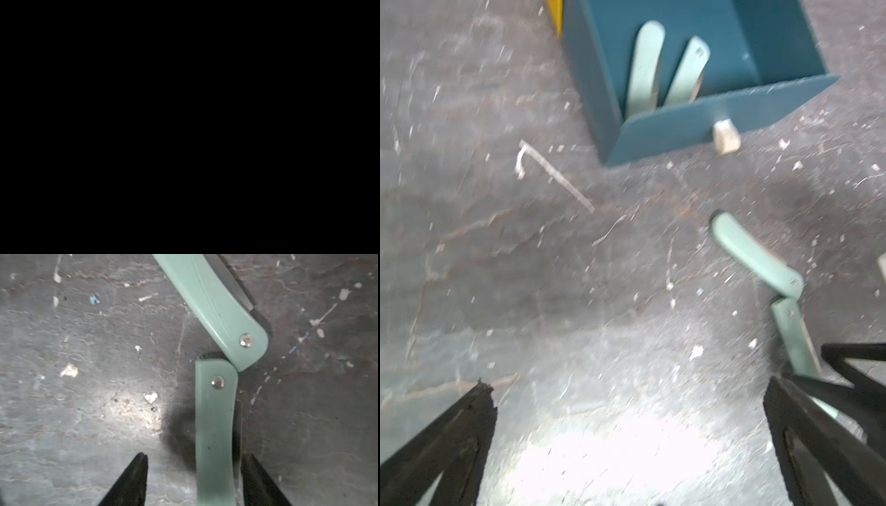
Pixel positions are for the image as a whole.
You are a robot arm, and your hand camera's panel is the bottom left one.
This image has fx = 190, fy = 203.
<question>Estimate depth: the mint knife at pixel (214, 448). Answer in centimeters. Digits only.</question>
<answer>10.3</answer>
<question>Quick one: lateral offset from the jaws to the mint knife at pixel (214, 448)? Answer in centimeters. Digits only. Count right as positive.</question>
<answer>0.9</answer>
